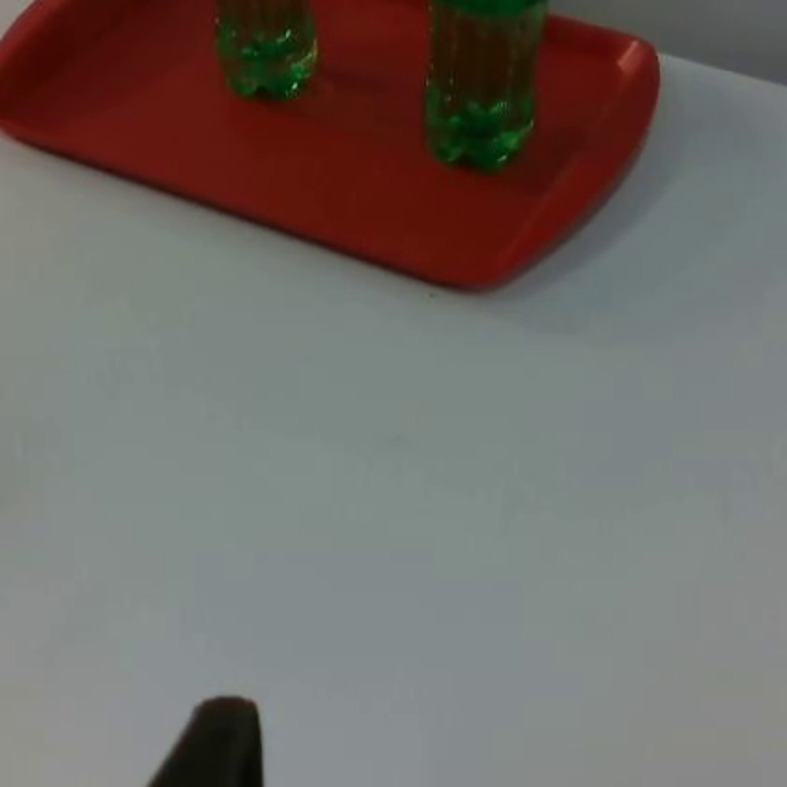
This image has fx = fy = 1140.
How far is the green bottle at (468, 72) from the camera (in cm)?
61.4
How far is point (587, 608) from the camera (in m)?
0.46
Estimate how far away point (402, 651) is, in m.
0.45
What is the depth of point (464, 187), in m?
0.63
